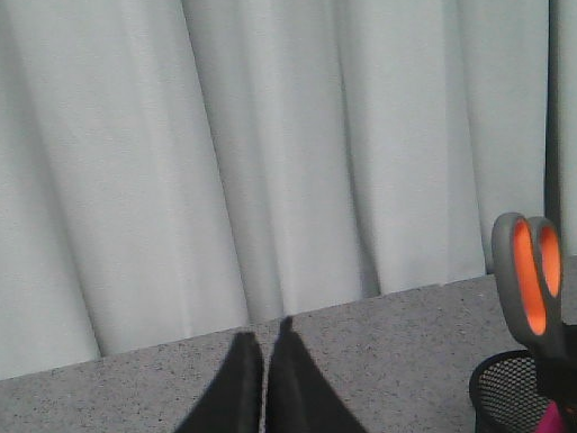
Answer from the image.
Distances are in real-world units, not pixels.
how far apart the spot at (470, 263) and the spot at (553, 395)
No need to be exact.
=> 36 centimetres
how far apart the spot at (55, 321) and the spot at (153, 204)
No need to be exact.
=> 15 centimetres
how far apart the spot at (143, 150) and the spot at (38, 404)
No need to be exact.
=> 26 centimetres
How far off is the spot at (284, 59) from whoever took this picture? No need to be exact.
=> 50 centimetres
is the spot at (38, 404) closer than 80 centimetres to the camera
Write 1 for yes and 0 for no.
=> 1
